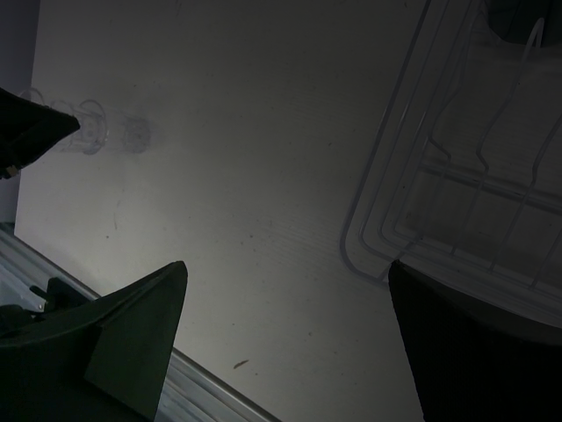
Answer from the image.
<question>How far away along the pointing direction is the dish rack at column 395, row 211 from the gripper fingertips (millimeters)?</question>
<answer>around 125 mm</answer>
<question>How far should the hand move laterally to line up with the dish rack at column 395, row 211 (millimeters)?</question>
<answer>100 mm right</answer>
